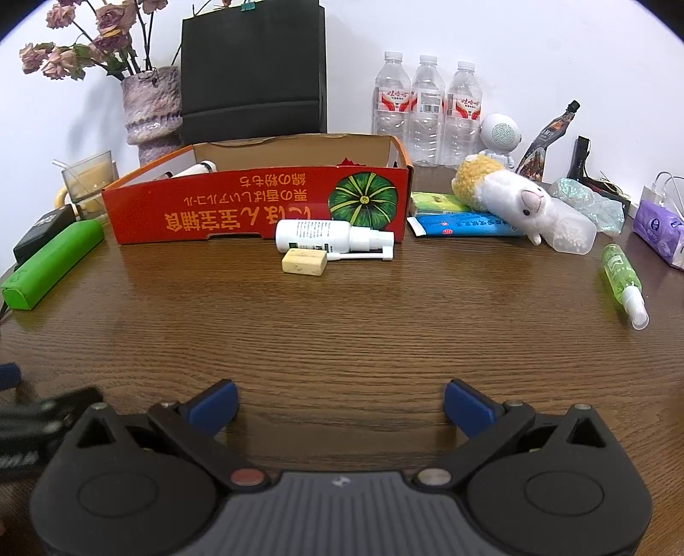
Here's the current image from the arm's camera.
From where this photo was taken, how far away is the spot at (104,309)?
Approx. 20.8 centimetres
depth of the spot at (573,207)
Approx. 37.1 centimetres
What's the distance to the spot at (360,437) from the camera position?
Approx. 13.8 centimetres
